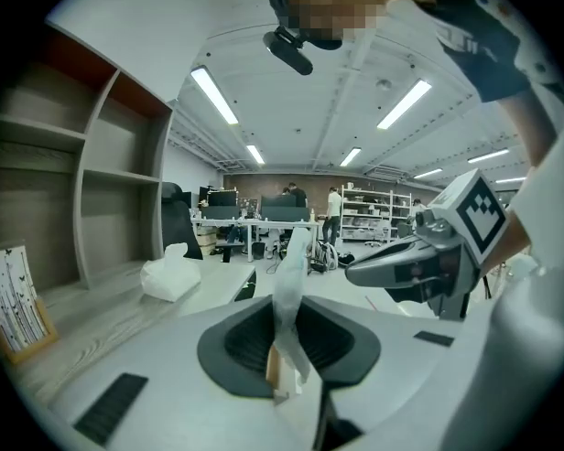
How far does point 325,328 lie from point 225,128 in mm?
3723

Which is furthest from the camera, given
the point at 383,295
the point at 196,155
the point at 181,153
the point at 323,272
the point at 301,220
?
the point at 196,155

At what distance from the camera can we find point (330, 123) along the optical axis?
251.1 centimetres

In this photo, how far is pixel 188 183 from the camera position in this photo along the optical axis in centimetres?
374.9

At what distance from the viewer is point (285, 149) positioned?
3.93m

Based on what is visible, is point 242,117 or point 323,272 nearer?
point 323,272

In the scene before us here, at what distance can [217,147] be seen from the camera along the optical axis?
3.43m

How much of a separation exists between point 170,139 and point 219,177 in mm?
2408

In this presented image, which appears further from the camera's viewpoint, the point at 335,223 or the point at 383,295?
the point at 335,223

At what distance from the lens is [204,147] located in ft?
10.74

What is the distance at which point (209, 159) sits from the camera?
387.8 centimetres

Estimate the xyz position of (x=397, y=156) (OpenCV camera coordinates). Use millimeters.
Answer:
(3728, -2240, 3423)

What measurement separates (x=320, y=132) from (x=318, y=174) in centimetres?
174.6

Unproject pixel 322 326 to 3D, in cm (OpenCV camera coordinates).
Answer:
(2.5, 6.1, 7.1)

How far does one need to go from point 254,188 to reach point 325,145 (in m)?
2.73

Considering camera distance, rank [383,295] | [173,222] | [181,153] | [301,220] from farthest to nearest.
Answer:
1. [181,153]
2. [301,220]
3. [383,295]
4. [173,222]

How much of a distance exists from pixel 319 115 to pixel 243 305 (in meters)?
3.37

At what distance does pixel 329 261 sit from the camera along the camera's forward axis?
2.15 metres

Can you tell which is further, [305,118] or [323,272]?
[305,118]

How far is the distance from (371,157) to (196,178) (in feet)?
19.49

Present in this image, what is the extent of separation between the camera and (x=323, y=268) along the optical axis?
199.9cm

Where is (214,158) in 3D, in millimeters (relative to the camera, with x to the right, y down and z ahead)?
(-2199, -2193, 4032)

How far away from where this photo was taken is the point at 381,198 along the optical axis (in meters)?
4.23
